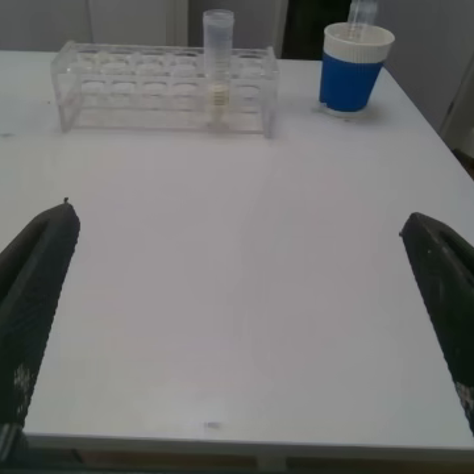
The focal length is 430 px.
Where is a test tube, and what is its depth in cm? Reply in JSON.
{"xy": [215, 70], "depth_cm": 45.2}
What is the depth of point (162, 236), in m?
0.355
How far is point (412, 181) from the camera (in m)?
0.421
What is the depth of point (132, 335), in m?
0.284
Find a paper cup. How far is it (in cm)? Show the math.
Pixel: (353, 59)
Opposite edges: (323, 67), (378, 72)
Apparent size = sqrt((378 - 323)^2 + (72 - 67)^2) = 55 px
Physical size: about 6.2 cm
Depth = focal length * physical size / apparent size = 430 * 6.2 / 55 = 48.5 cm
